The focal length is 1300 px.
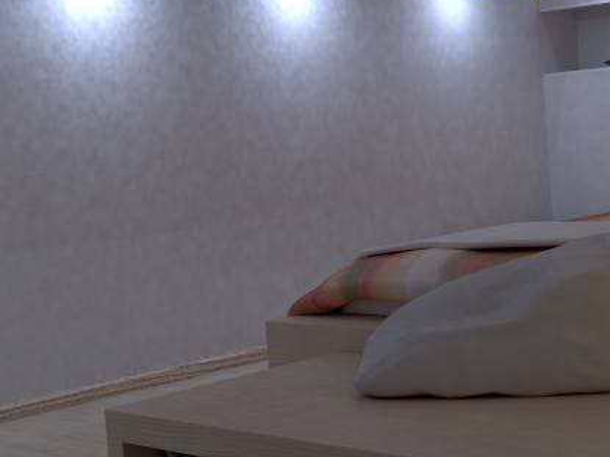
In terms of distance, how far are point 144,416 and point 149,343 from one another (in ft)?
6.37

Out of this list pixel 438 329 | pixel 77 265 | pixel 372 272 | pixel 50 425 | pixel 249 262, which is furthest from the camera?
pixel 249 262

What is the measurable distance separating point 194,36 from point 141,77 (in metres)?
0.28

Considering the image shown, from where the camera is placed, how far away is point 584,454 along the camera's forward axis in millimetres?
1808

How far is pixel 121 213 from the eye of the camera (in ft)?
13.3

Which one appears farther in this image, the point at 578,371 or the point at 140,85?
the point at 140,85

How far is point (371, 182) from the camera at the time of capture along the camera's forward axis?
16.3ft

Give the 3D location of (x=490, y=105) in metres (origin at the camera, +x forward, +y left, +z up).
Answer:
(5.56, -0.77, 0.52)

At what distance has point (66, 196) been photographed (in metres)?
3.90

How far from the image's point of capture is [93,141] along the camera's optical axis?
13.0 ft

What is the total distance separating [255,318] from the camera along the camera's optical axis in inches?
177

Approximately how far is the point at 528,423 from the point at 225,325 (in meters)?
2.47

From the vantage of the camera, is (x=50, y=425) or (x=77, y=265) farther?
(x=77, y=265)

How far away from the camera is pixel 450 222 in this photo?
210 inches

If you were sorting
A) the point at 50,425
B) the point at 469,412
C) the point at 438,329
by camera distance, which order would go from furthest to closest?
the point at 50,425
the point at 438,329
the point at 469,412

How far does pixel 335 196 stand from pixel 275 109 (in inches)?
17.2

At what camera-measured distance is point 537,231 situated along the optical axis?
9.57 feet

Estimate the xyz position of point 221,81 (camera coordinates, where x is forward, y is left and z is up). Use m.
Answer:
(4.39, 0.28, 0.50)

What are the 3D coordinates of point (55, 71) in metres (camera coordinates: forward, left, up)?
(3.87, 0.75, 0.47)

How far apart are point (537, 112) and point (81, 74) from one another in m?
2.53

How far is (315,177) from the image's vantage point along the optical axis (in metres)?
4.74

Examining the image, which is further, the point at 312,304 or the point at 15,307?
the point at 15,307

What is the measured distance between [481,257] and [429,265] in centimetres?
11
